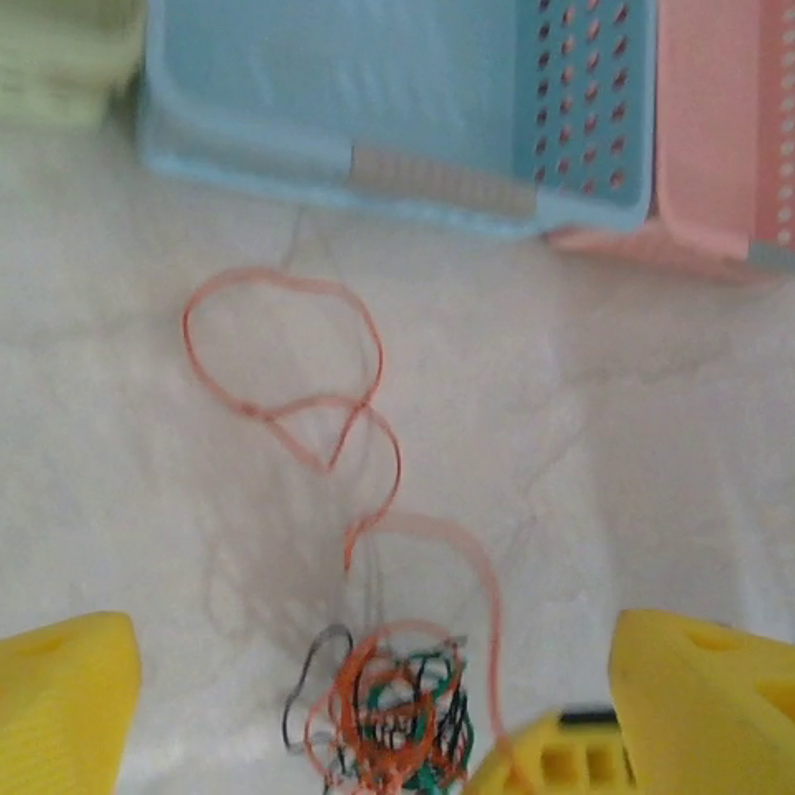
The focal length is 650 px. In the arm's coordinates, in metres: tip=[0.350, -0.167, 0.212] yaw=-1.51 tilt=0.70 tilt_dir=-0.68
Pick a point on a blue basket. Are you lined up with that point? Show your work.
Blue basket: pixel (345, 83)
Where the gripper would land if it went straight down: (131, 508)
Gap right in the image ≈ 0.089 m
Gap up in the image ≈ 0.190 m
Image right, in the arm's axes = (cos(yaw), sin(yaw)) = (cos(-1.51), sin(-1.51)) = (0.061, -0.998)
Image up, in the arm's axes = (-sin(yaw), cos(yaw)) = (0.998, 0.061)
Move = gap right × image right + gap up × image up = 0.089 × (0.061, -0.998) + 0.190 × (0.998, 0.061) = (0.195, -0.077) m
New position = tip + move = (0.350, -0.167) + (0.195, -0.077) = (0.545, -0.244) m
Distance to move = √(0.195² + (-0.077)²) = 0.210 m
Lined up (within 0.02 m)? 0.210 ≥ 0.02, so no
